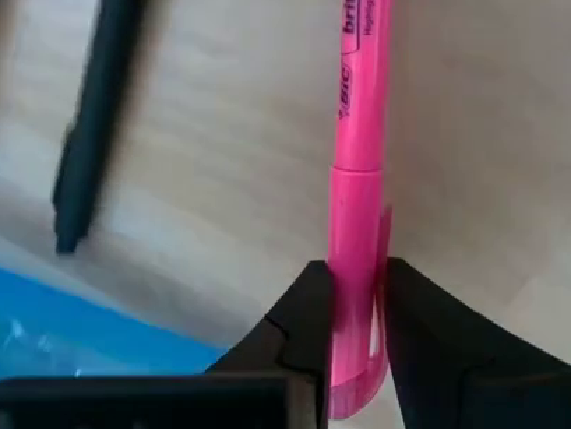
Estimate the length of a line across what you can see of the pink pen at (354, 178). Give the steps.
Real size ~ 1.0 cm
Opposite edges: (331, 178), (381, 179)
Apparent size = sqrt((381 - 331)**2 + (179 - 178)**2) = 50 px
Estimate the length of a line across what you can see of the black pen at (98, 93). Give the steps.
Real size ~ 1.0 cm
Opposite edges: (82, 89), (122, 99)
Apparent size = sqrt((122 - 82)**2 + (99 - 89)**2) = 41 px
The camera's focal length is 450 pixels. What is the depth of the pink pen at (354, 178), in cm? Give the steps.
Distance = focal length * real size / apparent size = 450 * 1.0 / 50 = 9.0 cm
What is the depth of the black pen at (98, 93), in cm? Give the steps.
Distance = focal length * real size / apparent size = 450 * 1.0 / 41 = 11.0 cm
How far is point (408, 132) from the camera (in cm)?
10.7
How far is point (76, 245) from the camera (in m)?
0.14
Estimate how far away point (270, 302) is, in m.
0.14
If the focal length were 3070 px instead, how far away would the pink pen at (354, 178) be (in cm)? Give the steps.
Distance = focal length * real size / apparent size = 3070 * 1.0 / 50 = 61.4 cm
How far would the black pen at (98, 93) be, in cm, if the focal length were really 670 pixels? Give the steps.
Distance = focal length * real size / apparent size = 670 * 1.0 / 41 = 16.3 cm
